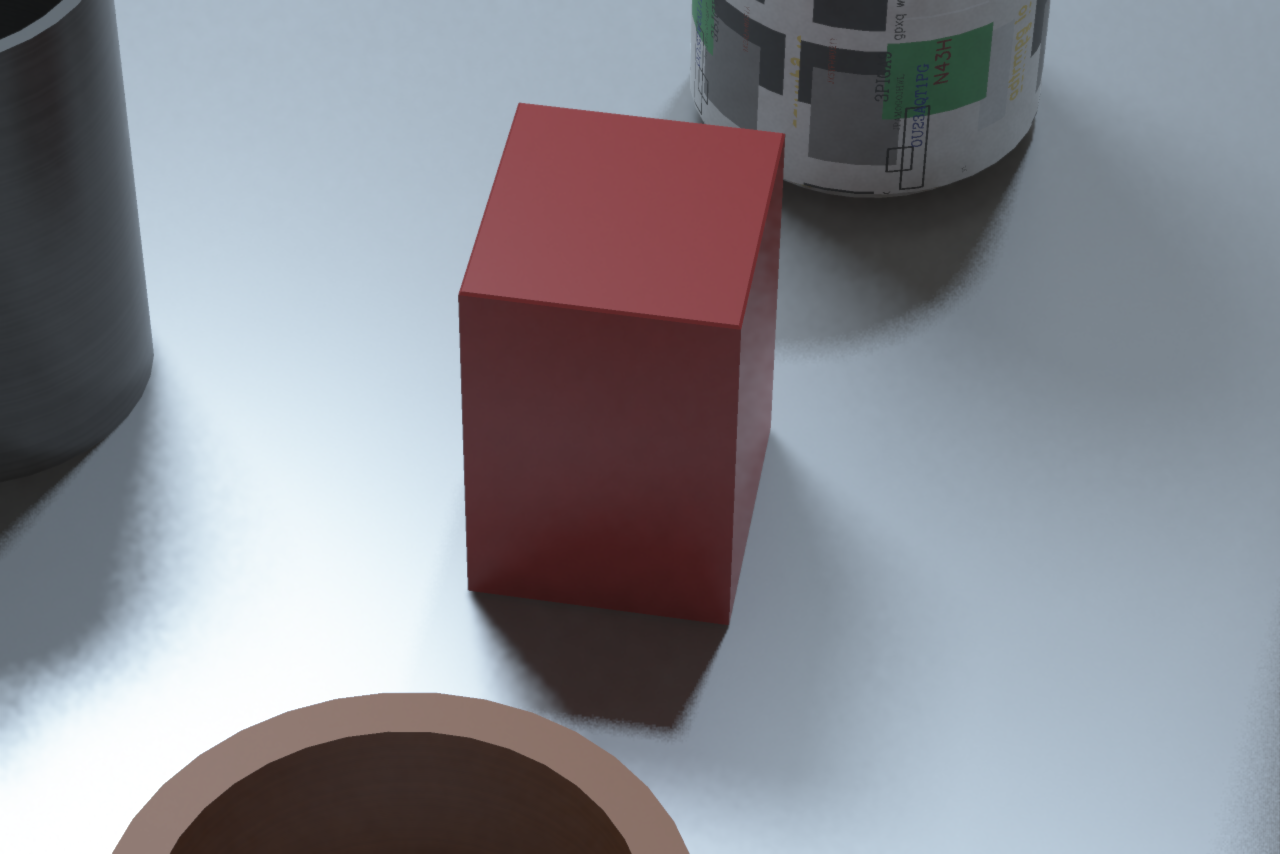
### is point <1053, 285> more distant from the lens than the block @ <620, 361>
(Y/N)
Y

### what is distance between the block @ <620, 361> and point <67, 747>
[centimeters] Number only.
12.0

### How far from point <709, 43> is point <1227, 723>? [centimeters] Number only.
18.6

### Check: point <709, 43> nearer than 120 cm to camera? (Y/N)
Y

